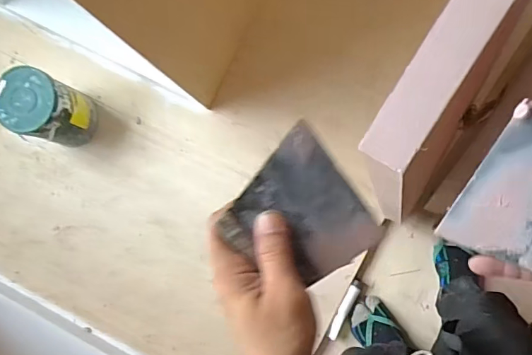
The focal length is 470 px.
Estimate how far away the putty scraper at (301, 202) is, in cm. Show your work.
Opposite edges: (290, 128), (375, 247)
True span ≈ 11.0 cm
Span in pixels = sqrt((375 - 290)^2 + (247 - 128)^2) = 146 px
Distance from the camera = focal length * true span / span in pixels = 470 * 11.0 / 146 = 35.4 cm
